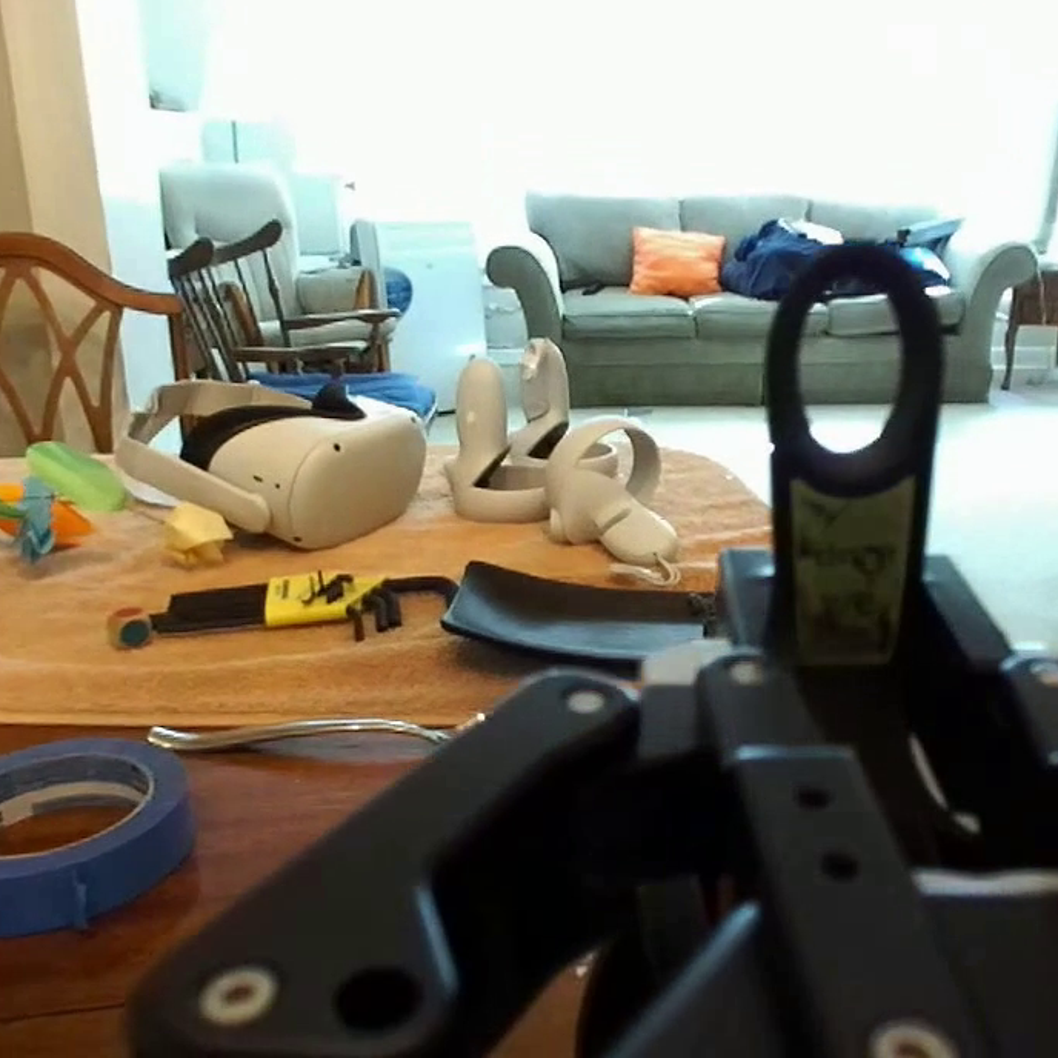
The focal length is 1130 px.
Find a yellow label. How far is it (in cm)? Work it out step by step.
Position in the image: (852, 529)
Endpoints: (794, 571), (904, 571)
Size in the image = 904 − 794 = 110 px
True size ≈ 1.5 cm
Depth = focal length × true size ÷ size in the image = 1130 × 1.5 ÷ 110 = 15.4 cm
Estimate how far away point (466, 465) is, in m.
0.898
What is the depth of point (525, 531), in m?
0.857
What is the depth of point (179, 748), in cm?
55.0
